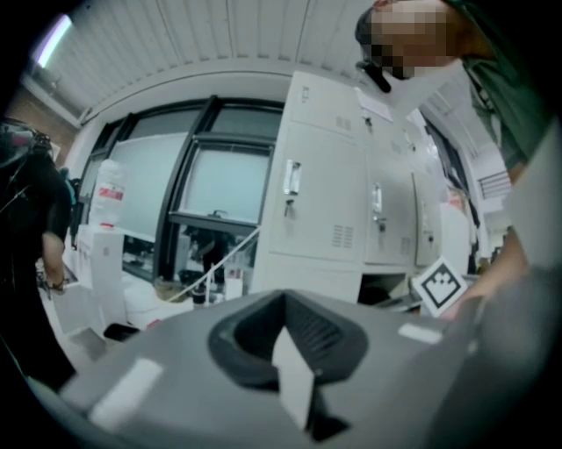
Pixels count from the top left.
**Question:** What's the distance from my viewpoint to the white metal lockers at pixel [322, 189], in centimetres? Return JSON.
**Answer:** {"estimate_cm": 37.2}

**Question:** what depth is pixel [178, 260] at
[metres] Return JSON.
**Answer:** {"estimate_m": 1.093}

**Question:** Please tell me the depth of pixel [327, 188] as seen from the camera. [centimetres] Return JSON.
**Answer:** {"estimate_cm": 37.5}

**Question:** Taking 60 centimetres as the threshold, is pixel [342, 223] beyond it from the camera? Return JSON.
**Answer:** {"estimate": false}

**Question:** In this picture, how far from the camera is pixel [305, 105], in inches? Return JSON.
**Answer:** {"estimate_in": 16.2}

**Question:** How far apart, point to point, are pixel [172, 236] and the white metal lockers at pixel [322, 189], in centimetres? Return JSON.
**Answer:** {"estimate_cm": 136.6}

